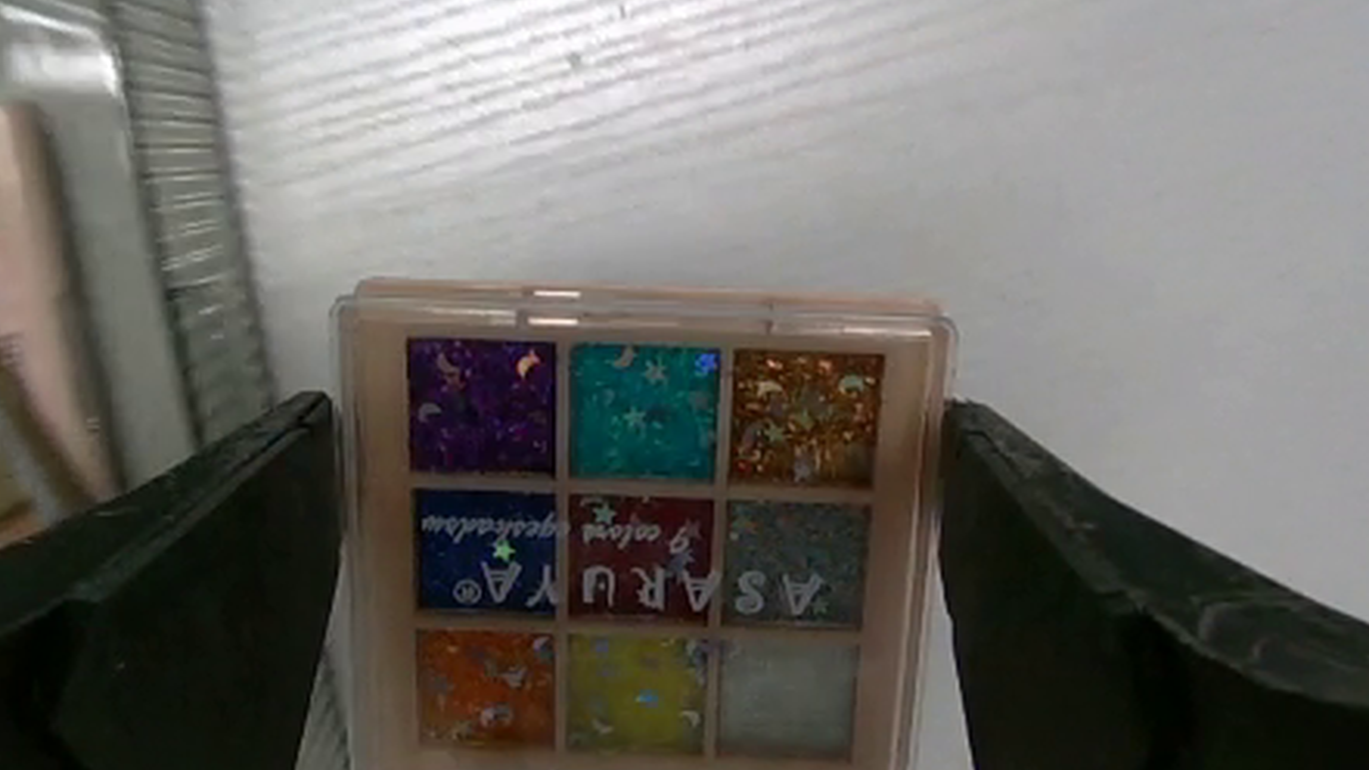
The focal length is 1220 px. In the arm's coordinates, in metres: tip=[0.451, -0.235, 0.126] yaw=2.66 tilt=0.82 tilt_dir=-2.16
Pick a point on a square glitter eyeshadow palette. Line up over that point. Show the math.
Square glitter eyeshadow palette: at (644, 560)
Going straight down, the gripper lands at: (640, 428)
Gap right in the image ≈ 0.000 m
Gap up in the image ≈ -0.016 m
Image right, in the arm's axes = (cos(yaw), sin(yaw)) = (cos(2.66), sin(2.66)) = (-0.886, 0.463)
Image up, in the arm's axes = (-sin(yaw), cos(yaw)) = (-0.463, -0.886)
Move = gap right × image right + gap up × image up = 0.000 × (-0.886, 0.463) + (-0.016) × (-0.463, -0.886) = (0.007, 0.014) m
Target = tip + move = (0.451, -0.235) + (0.007, 0.014) = (0.458, -0.221) m
Distance to move = √(0.007² + 0.014²) = 0.016 m
Already lined up (within 0.02 m)? 0.016 < 0.02, so yes
